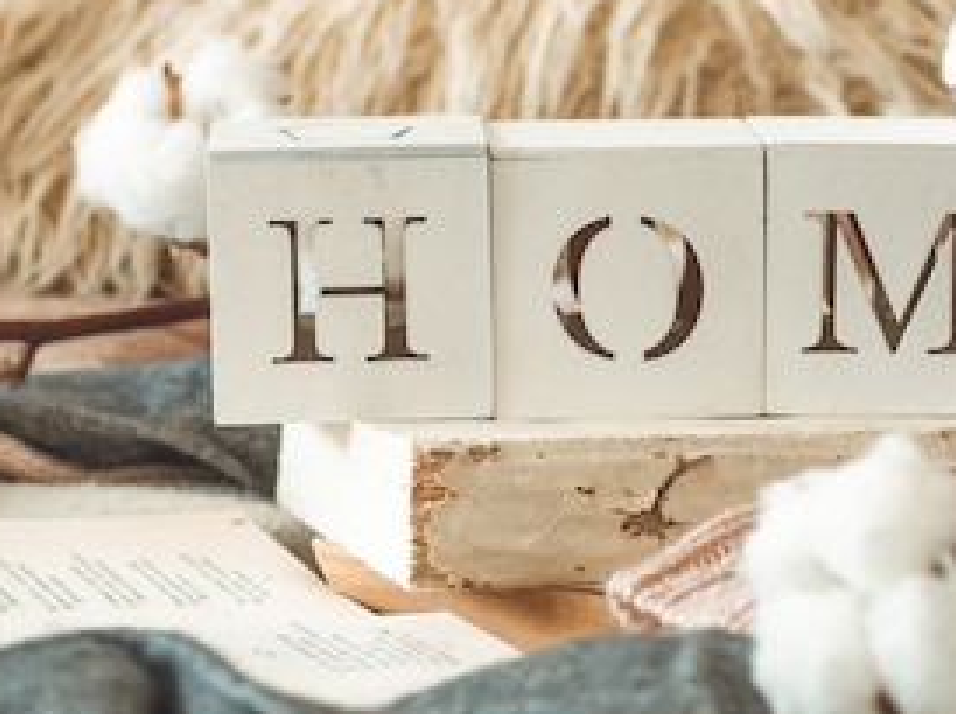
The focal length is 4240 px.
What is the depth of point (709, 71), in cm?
118.7
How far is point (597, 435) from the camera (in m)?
0.939
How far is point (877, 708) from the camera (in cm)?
77.0
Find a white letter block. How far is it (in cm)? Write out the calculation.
Pixel: (348, 267)
Edge pixels: (344, 117), (351, 418)
Size in pixels = sqrt((351 - 344)**2 + (418 - 117)**2) = 301 px
Actual size ~ 6.7 cm
Depth = focal length * actual size / size in pixels = 4240 * 6.7 / 301 = 94.4 cm
